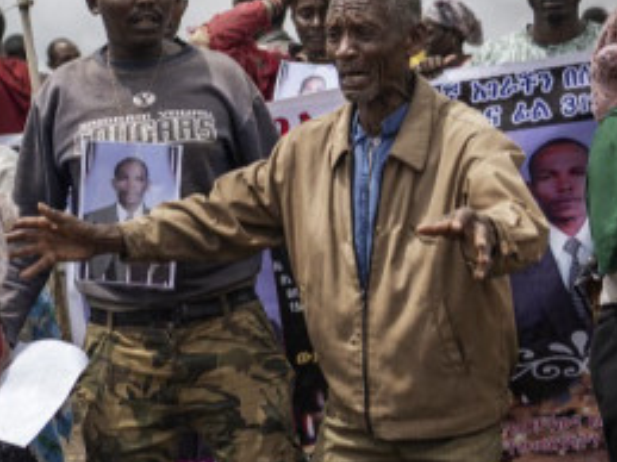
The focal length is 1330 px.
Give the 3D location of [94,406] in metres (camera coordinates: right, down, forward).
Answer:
(-0.76, 0.62, 4.68)

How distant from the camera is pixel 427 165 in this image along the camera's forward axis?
4081mm

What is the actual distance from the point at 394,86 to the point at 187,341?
117cm

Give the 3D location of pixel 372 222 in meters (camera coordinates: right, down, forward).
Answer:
(0.19, -0.02, 4.10)

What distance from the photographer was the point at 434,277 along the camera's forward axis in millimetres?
3964

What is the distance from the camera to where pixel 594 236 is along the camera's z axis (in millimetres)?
4272

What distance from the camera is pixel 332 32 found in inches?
165

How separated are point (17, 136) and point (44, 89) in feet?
6.22

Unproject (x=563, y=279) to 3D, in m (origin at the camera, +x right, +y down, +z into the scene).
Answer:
(1.07, 0.21, 5.83)

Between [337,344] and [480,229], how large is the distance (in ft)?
2.52

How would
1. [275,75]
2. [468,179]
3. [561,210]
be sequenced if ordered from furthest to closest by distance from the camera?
[275,75], [561,210], [468,179]

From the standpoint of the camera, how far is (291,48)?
846 cm

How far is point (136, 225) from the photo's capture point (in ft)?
14.0

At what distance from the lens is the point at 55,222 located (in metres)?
4.17

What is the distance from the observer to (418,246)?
4.00 metres

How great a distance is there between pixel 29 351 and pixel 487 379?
1504mm

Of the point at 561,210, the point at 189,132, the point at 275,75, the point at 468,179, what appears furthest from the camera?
the point at 275,75

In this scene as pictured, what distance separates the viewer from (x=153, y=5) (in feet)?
16.0

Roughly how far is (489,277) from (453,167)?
511 mm

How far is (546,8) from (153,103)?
7.58 ft

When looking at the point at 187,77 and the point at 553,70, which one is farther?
the point at 553,70

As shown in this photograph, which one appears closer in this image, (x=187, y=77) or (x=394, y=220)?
(x=394, y=220)

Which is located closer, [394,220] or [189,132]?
[394,220]
